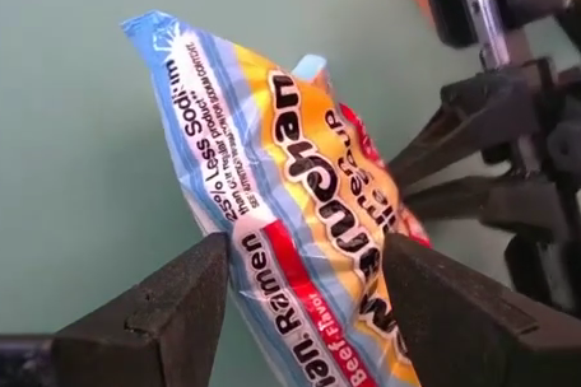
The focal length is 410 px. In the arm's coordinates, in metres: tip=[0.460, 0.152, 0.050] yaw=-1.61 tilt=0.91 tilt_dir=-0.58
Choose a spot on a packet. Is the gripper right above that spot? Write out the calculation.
Packet: at (284, 180)
Where the gripper would land: (308, 249)
Offset right in the picture ≈ -0.011 m
Offset up in the picture ≈ 0.016 m
Picture right, in the arm's axes = (cos(yaw), sin(yaw)) = (cos(-1.61), sin(-1.61)) = (-0.039, -0.999)
Picture up, in the arm's axes = (-sin(yaw), cos(yaw)) = (0.999, -0.039)
Move = offset right × picture right + offset up × picture up = -0.011 × (-0.039, -0.999) + 0.016 × (0.999, -0.039) = (0.016, 0.010) m
Target = tip + move = (0.460, 0.152) + (0.016, 0.010) = (0.476, 0.162) m
Distance to move = √(0.016² + 0.010²) = 0.019 m
Lined up (within 0.02 m)? 0.019 < 0.02, so yes
